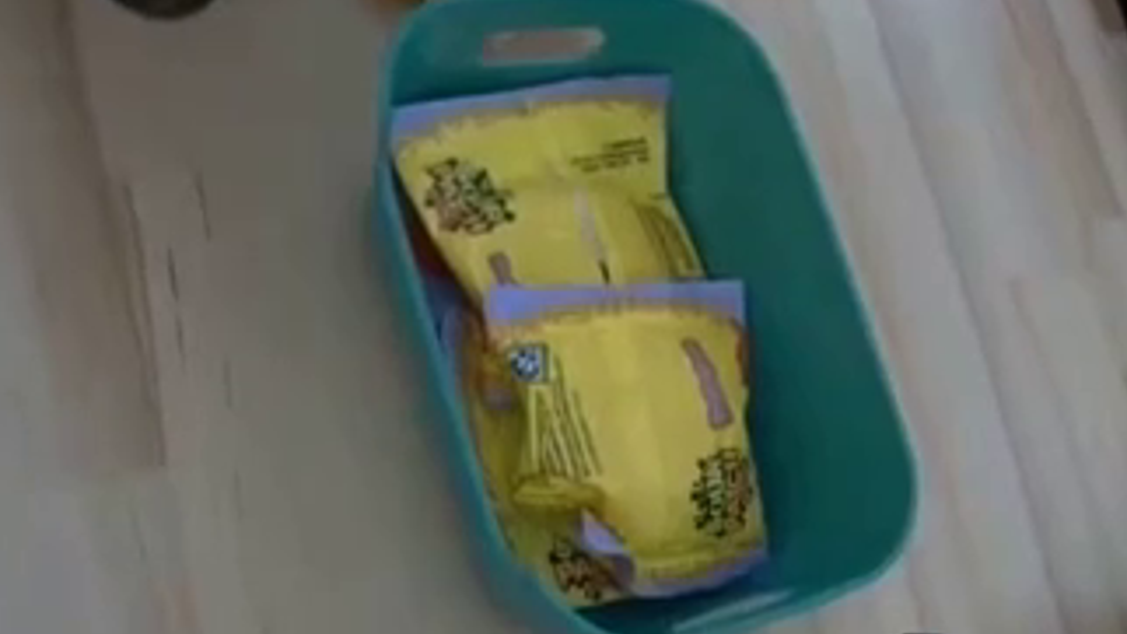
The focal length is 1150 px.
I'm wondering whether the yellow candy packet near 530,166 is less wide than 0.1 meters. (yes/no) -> yes
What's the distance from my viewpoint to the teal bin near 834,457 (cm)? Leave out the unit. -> 29.8
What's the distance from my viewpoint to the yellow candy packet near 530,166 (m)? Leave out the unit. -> 0.293
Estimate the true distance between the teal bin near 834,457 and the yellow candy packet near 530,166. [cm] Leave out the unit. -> 10.8
